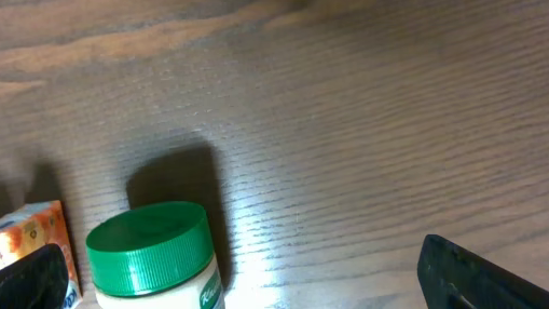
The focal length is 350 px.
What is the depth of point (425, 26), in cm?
19.4
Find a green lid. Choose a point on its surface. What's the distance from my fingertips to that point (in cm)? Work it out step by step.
Where the fingertips would meet: at (234, 272), depth ~ 9.5 cm
Green lid: at (150, 249), depth ~ 16.2 cm
Forward = object depth - fingertip depth = 16.2 - 9.5 = 6.7 cm
Right of the fingertips ~ -3.9 cm
Down from the fingertips ~ 1.4 cm
Straight-line distance = sqrt(forward**2 + right**2 + down**2) = sqrt(6.7**2 + (-3.9)**2 + 1.4**2) = 7.9 cm
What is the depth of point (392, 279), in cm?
22.2
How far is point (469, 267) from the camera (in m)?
0.075
